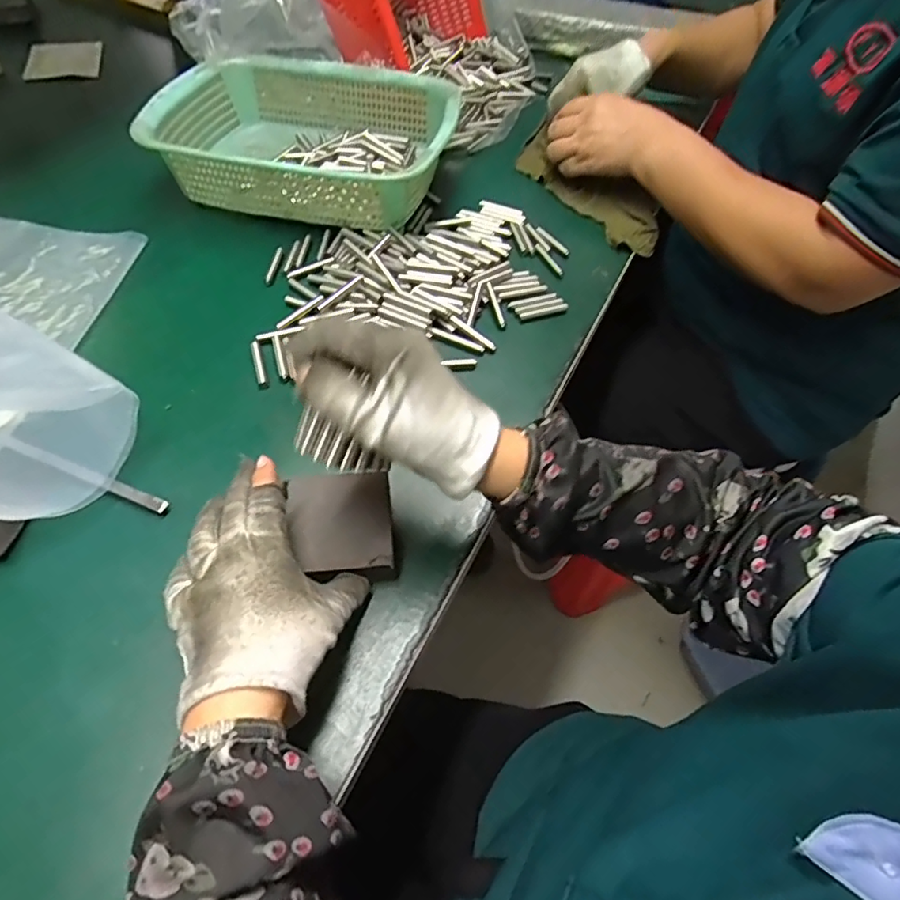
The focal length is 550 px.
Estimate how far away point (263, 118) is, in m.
0.542
